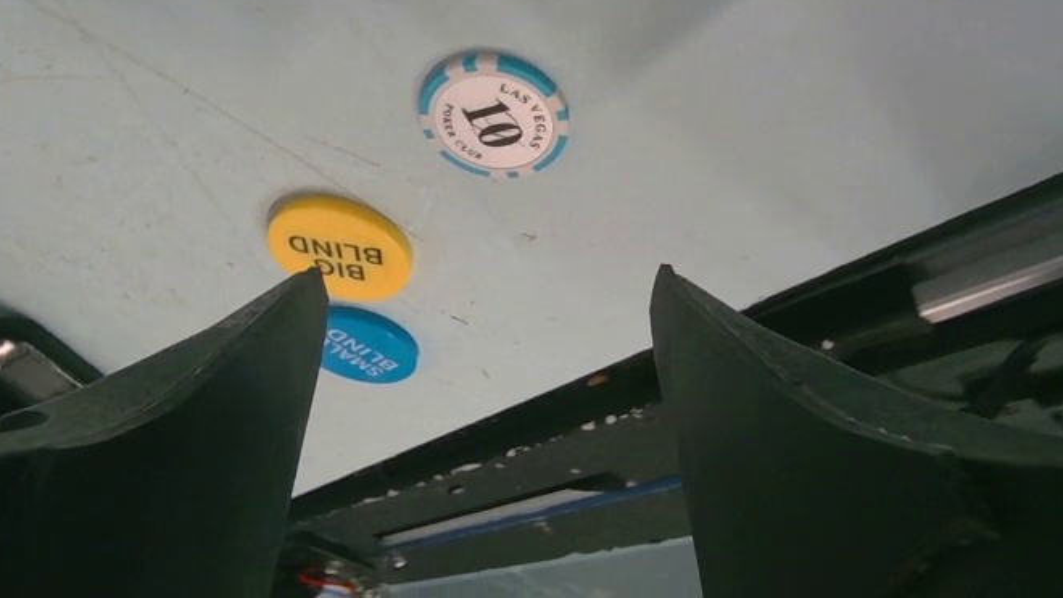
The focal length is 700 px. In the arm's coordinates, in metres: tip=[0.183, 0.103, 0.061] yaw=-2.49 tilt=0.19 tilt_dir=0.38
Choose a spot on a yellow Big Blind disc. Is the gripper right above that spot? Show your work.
Yellow Big Blind disc: pixel (339, 245)
Where the gripper would land: (524, 127)
Gap right in the picture ≈ -0.059 m
Gap up in the picture ≈ -0.058 m
Picture right, in the arm's axes = (cos(yaw), sin(yaw)) = (cos(-2.49), sin(-2.49)) = (-0.795, -0.606)
Picture up, in the arm's axes = (-sin(yaw), cos(yaw)) = (0.606, -0.795)
Move = gap right · picture right + gap up · picture up = -0.059 · (-0.795, -0.606) + (-0.058) · (0.606, -0.795) = (0.012, 0.082) m
Target = tip + move = (0.183, 0.103) + (0.012, 0.082) = (0.195, 0.185) m
Distance to move = √(0.012² + 0.082²) = 0.083 m
Lined up (within 0.02 m)? 0.083 ≥ 0.02, so no
